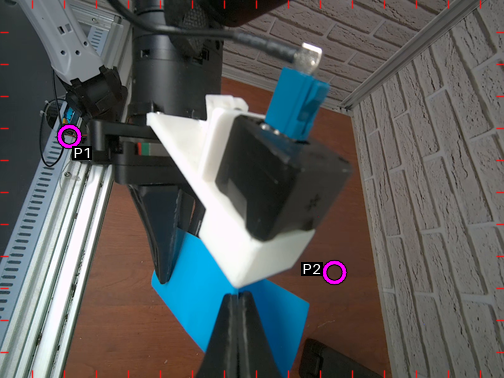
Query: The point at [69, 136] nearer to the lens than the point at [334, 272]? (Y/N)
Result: Y
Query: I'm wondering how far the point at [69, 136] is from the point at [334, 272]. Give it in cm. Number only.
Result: 68.8
